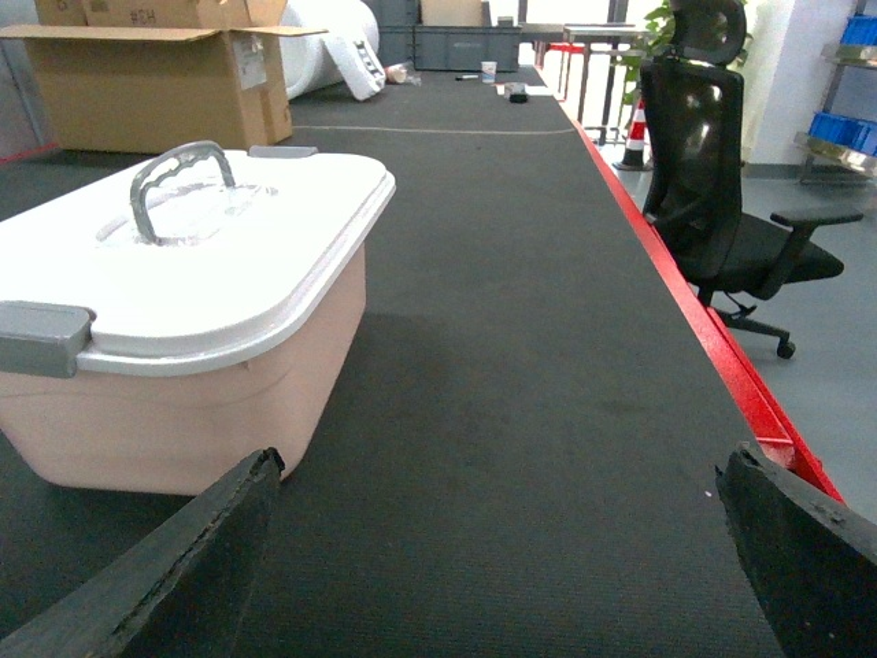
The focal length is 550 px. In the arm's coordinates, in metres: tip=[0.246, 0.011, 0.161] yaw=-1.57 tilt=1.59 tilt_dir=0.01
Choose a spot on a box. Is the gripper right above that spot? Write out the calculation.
Box: pixel (178, 396)
Spot straight below the gripper: below the picture
Error right in the picture ≈ -0.157 m
Error up in the picture ≈ 0.166 m
Picture right, in the arm's axes = (cos(yaw), sin(yaw)) = (cos(-1.57), sin(-1.57)) = (0.001, -1.000)
Picture up, in the arm's axes = (-sin(yaw), cos(yaw)) = (1.000, 0.001)
Move = error right × picture right + error up × picture up = -0.157 × (0.001, -1.000) + 0.166 × (1.000, 0.001) = (0.166, 0.157) m
New position = tip + move = (0.246, 0.011) + (0.166, 0.157) = (0.412, 0.168) m
Distance to move = √(0.166² + 0.157²) = 0.228 m
Lined up (within 0.02 m)? 0.228 ≥ 0.02, so no
